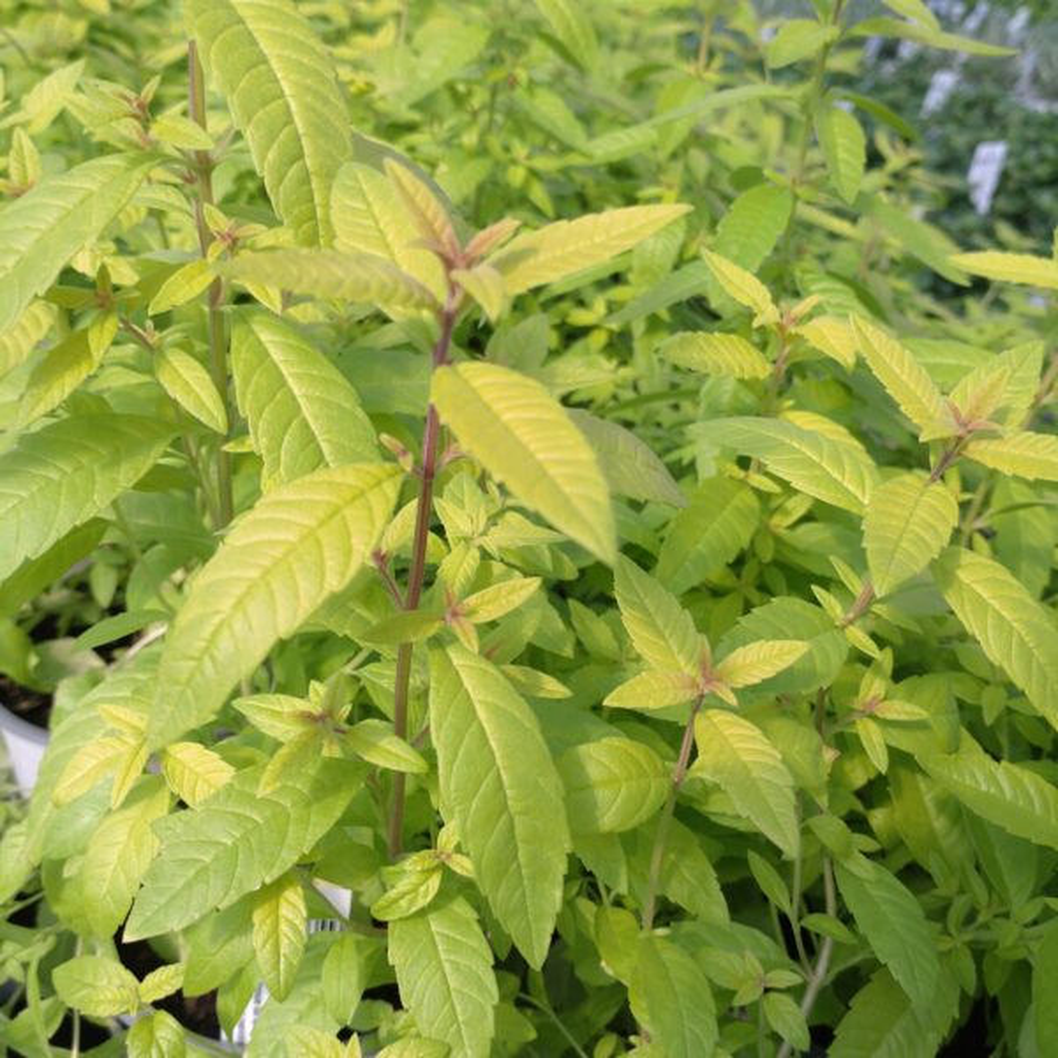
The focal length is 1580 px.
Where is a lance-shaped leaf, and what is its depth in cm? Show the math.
Position in the image: (501, 794)
Opposite edges: (455, 646), (540, 963)
Span in the image = sqrt((540 - 455)^2 + (963 - 646)^2) = 328 px
Actual span: about 8.5 cm
Distance = focal length * actual span / span in the image = 1580 * 8.5 / 328 = 40.9 cm
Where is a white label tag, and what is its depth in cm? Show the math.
Position in the image: (986, 173)
Opposite edges: (977, 212), (993, 140)
Span in the image = sqrt((993 - 977)^2 + (212 - 140)^2) = 74 px
Actual span: about 5.9 cm
Distance = focal length * actual span / span in the image = 1580 * 5.9 / 74 = 126.0 cm
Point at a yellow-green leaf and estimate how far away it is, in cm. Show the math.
Position in the image: (265, 573)
Opposite edges: (149, 739), (374, 464)
Span in the image = sqrt((374 - 149)^2 + (739 - 464)^2) = 355 px
Actual span: about 8.1 cm
Distance = focal length * actual span / span in the image = 1580 * 8.1 / 355 = 36.1 cm
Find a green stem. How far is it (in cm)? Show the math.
Position in the image: (415, 570)
Opposite edges: (394, 856), (452, 295)
Span in the image = sqrt((452 - 394)^2 + (856 - 295)^2) = 564 px
Actual span: about 14.4 cm
Distance = focal length * actual span / span in the image = 1580 * 14.4 / 564 = 40.3 cm
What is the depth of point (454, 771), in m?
0.401
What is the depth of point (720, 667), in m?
0.443
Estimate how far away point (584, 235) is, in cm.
38.4
